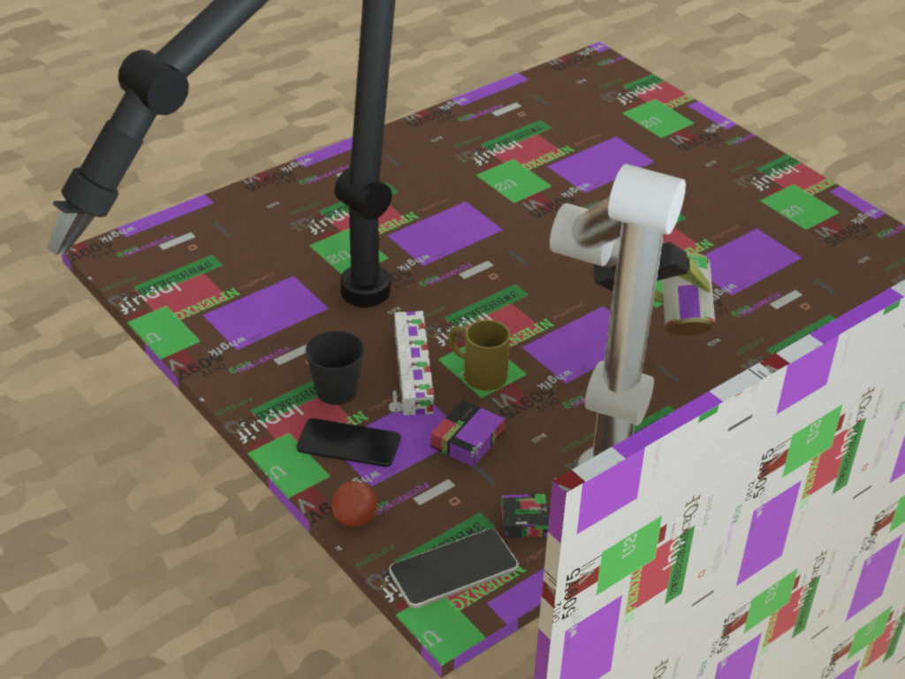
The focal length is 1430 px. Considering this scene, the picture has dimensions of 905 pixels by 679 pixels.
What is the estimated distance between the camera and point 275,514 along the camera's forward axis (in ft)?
10.00

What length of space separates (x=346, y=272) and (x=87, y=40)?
2.59 metres

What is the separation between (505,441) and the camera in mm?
2091

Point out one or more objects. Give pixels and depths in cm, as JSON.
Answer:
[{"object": "phone", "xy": [452, 568], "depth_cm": 189.6}, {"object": "mug", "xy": [483, 354], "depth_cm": 212.5}]

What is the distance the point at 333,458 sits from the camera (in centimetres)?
205.5

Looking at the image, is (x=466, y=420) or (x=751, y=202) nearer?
(x=466, y=420)

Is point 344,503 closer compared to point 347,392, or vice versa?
point 344,503

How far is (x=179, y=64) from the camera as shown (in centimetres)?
178.3

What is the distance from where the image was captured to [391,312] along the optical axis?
90.90 inches

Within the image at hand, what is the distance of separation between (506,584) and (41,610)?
1.32 meters

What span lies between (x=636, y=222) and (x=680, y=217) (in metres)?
0.84

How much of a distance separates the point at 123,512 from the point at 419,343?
3.700 ft

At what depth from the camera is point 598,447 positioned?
196.7 centimetres

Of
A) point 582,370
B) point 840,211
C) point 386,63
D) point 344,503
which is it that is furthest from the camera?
point 840,211

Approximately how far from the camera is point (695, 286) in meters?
2.14

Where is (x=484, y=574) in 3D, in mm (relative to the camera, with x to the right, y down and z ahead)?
(43, 310, 1890)

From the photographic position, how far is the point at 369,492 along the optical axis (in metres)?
1.94

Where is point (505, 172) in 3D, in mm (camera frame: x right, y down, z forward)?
(98, -305, 2620)
